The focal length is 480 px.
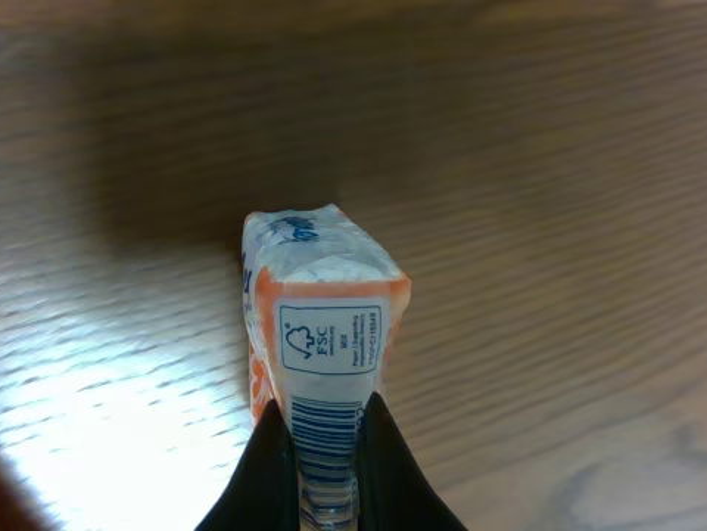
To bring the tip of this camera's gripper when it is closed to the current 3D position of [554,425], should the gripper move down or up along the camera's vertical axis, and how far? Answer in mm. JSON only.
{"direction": "down", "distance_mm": 31}

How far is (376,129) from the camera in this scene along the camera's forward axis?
14.6cm

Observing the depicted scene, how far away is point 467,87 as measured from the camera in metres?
0.156

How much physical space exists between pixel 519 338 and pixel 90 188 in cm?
15.3

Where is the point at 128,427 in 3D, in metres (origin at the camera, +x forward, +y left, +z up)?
(0.133, 0.065, -0.047)

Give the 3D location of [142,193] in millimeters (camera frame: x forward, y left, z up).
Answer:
(123, 56, 19)

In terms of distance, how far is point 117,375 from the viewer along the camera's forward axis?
129mm

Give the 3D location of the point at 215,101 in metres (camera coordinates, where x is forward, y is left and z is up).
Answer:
(0.126, 0.037, 0.044)

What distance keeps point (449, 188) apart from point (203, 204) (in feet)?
0.261

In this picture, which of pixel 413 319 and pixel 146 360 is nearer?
pixel 146 360

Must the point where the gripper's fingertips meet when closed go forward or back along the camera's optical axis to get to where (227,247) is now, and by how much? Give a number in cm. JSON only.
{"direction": "forward", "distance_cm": 4.0}

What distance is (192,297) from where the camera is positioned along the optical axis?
13.3 centimetres

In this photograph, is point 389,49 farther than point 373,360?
Yes

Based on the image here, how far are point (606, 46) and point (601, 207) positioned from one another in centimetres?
5.7

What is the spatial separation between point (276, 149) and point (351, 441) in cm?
8.5

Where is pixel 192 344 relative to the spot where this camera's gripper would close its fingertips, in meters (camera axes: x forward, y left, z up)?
(0.041, 0.039, 0.012)

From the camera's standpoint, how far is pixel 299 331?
8.2 centimetres

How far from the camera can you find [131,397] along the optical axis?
0.432 feet

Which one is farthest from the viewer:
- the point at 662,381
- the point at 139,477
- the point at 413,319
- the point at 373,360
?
the point at 662,381

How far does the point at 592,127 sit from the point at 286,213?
12.0 cm

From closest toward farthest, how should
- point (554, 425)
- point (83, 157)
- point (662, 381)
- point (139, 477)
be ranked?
point (83, 157) < point (139, 477) < point (554, 425) < point (662, 381)

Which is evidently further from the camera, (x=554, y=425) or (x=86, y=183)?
(x=554, y=425)

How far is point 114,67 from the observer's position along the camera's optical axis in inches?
4.52

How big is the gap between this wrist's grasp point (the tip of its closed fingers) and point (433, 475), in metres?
0.104

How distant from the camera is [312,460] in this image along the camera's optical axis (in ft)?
0.275

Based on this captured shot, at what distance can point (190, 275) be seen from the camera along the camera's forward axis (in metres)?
0.132

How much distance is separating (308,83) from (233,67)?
2.2cm
